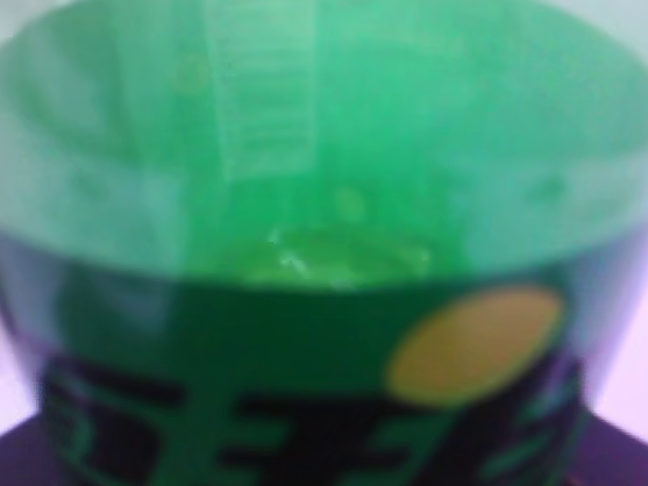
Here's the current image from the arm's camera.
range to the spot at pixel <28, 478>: 6cm
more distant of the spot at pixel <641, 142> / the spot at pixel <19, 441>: the spot at pixel <641, 142>
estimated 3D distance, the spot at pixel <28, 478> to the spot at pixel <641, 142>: 34cm
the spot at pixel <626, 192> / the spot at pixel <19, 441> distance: 31cm
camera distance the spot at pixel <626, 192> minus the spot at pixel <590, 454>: 23cm
